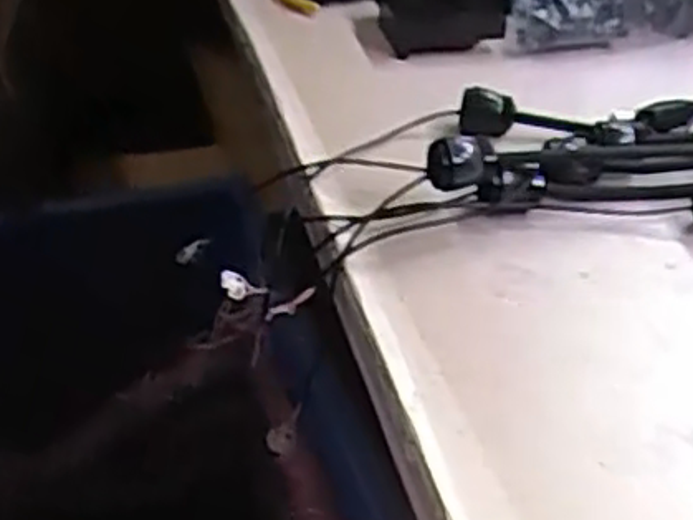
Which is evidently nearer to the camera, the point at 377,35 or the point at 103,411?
the point at 377,35

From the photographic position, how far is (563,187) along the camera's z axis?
0.56 metres

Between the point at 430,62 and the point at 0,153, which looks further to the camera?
the point at 0,153

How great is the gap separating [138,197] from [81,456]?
10.40 inches

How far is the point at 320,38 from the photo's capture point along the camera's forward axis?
0.76 m

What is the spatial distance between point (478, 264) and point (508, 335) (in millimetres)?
56

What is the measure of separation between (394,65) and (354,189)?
0.18 m

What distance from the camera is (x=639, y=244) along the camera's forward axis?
0.54 metres

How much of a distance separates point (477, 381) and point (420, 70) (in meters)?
0.32

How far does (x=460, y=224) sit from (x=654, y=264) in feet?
0.34

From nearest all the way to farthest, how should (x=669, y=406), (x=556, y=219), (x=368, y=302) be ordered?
1. (x=669, y=406)
2. (x=368, y=302)
3. (x=556, y=219)

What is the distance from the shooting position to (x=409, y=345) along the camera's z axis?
1.504 feet

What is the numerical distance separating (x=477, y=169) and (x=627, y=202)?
0.10 m

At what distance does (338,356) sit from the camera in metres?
0.73

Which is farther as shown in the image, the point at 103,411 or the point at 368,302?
the point at 103,411

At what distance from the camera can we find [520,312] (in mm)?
486

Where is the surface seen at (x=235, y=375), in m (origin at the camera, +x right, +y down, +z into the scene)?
(-0.105, 0.110, 0.963)

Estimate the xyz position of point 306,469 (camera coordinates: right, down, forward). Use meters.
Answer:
(-0.032, 0.174, 0.831)

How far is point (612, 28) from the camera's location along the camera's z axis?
2.389 ft

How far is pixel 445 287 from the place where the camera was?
1.660ft

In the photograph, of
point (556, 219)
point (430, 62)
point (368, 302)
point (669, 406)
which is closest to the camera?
point (669, 406)

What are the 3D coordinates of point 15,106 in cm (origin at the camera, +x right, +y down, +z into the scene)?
(-36.2, -16.8, 113.4)

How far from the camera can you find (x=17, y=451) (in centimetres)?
103.1
